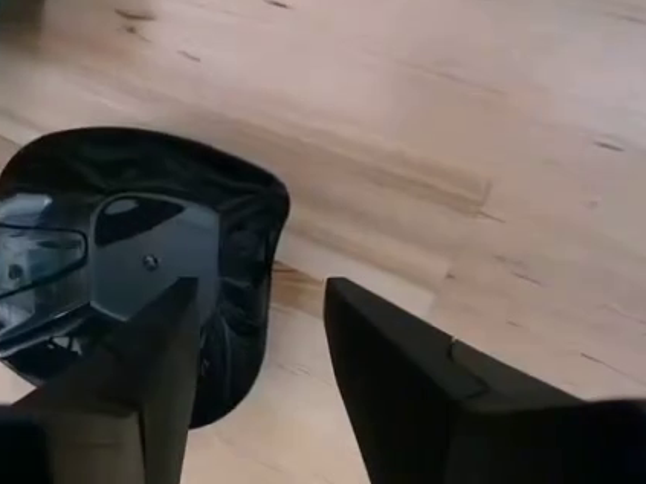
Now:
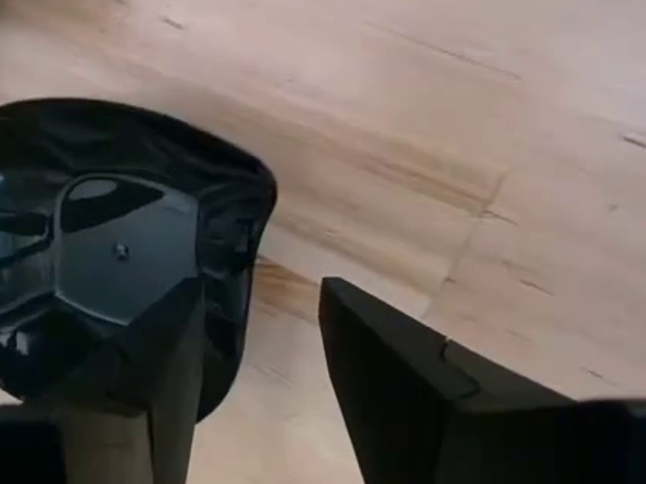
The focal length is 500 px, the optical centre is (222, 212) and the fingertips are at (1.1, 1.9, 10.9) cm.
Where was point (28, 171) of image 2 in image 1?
[70, 193]
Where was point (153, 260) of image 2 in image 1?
[179, 269]
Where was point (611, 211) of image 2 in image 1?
[592, 207]
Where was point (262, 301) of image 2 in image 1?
[283, 304]
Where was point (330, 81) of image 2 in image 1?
[335, 103]
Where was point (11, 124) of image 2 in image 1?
[52, 152]
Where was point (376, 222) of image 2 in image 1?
[380, 226]
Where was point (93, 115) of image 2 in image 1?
[124, 141]
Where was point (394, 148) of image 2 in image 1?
[394, 160]
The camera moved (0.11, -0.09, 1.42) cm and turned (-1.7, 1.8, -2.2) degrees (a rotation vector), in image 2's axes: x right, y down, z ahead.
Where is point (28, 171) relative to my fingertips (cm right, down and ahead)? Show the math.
Match in image 1: (70, 193)
Lens distortion: small
Without the rotation = (70, 193) rotated by (1.7, -1.8, 2.2) degrees = (54, 172)
Shift in x = 54 − 28 = 26 px
Pixels from centre = 54 − 222 = -168 px
Depth = (focal length × move right − pixels from centre × move ahead) / shift = (500 × 0.11 − (-168) × 1.42) / 26 = (55 − (-238.56)) / 26 = 293.56 / 26 = 11.3 cm
Right of the camera = (x − centre x) × depth / focal length = (28 − 222) × 11.3 / 500 = -4.4 cm
Down from the camera = (y − centre y) × depth / focal length = (171 − 212) × 11.3 / 500 = -0.9 cm
Offset = (right, down, depth) − fingertips = (-4.4, -0.9, 11.3) − (1.1, 1.9, 10.9) = (-5.5, -2.8, 0.4) cm
Between the fingers? no
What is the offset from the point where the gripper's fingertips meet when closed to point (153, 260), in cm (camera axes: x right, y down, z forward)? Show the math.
Match in image 1: (179, 269)
Lens distortion: small
Without the rotation = (179, 269) rotated by (1.7, -1.8, 2.2) degrees = (161, 252)
Shift in x = 161 − 153 = 8 px, too small to triangulate
Depth ≈ 12.0 cm
Right of the camera = (x − centre x) × depth / focal length = (153 − 222) × 12.0 / 500 = -1.7 cm
Down from the camera = (y − centre y) × depth / focal length = (260 − 212) × 12.0 / 500 = 1.2 cm
Offset = (right, down, depth) − fingertips = (-1.7, 1.2, 12.0) − (1.1, 1.9, 10.9) = (-2.8, -0.7, 1.1) cm
Between the fingers? maybe
